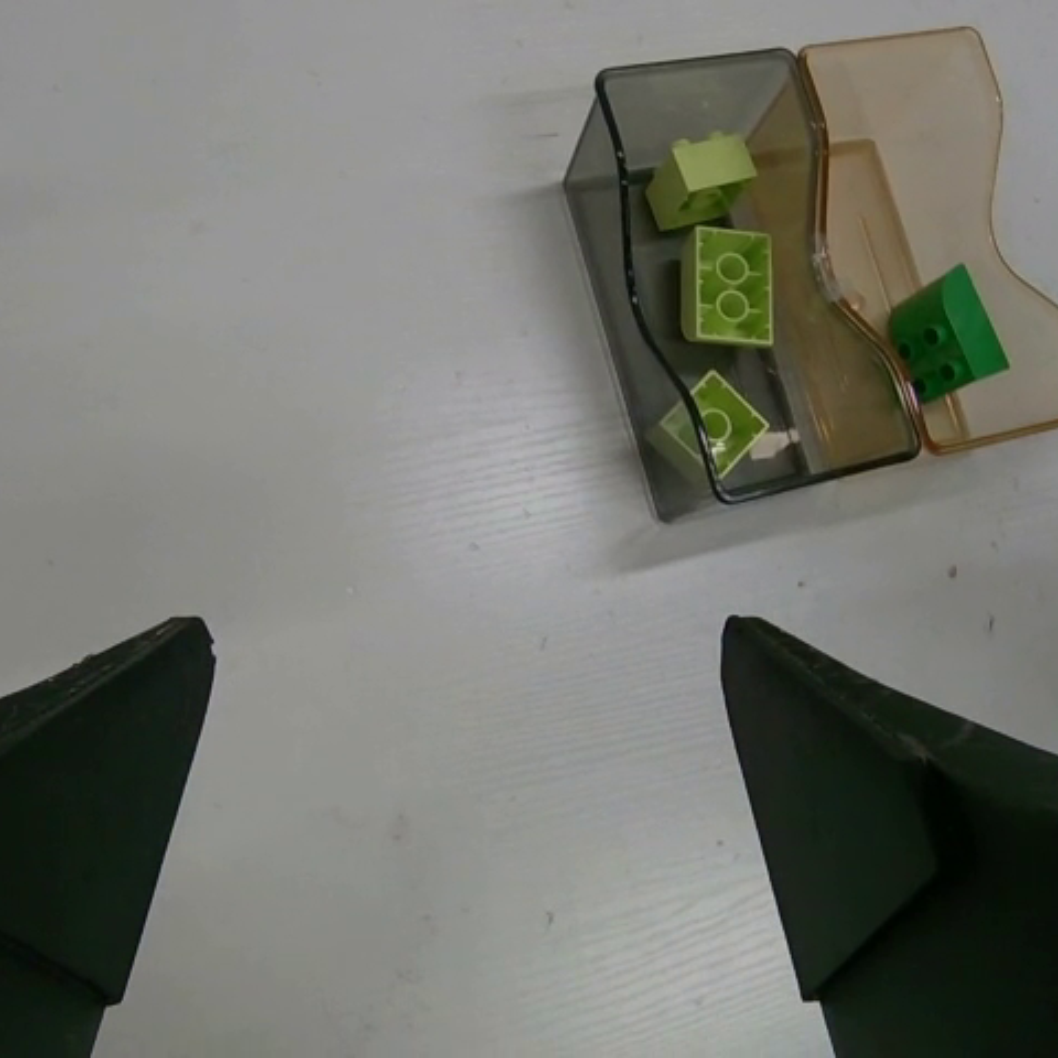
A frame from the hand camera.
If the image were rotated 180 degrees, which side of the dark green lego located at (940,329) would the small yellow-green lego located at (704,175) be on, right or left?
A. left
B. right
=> B. right
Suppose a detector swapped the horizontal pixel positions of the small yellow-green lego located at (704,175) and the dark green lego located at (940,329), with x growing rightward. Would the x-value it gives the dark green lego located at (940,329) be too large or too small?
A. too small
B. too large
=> A. too small
